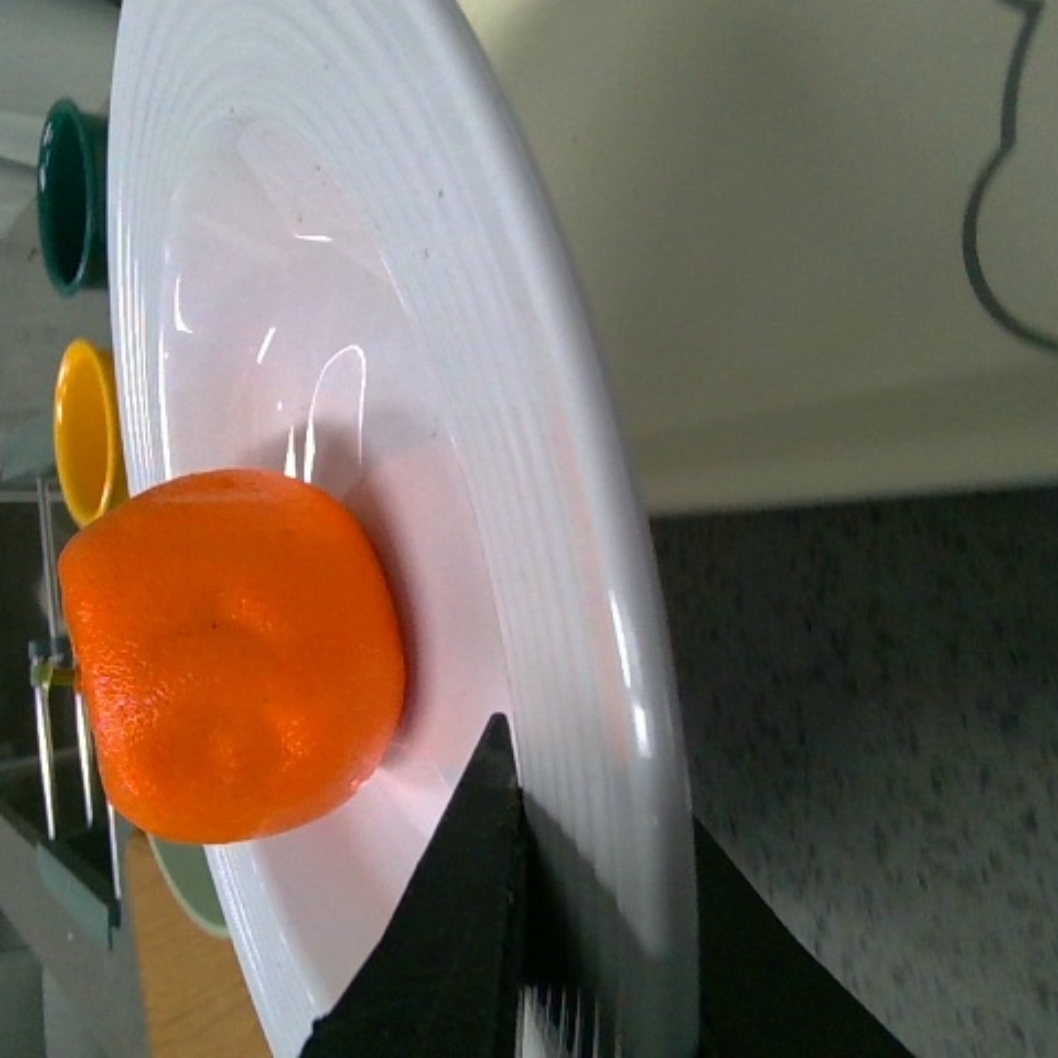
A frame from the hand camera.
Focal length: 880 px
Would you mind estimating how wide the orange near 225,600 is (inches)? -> approximately 2.2 inches
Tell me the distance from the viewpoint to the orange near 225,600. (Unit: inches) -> approximately 5.8 inches
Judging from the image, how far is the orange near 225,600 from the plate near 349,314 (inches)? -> approximately 2.2 inches
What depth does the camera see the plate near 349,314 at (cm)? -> approximately 15.7 centimeters
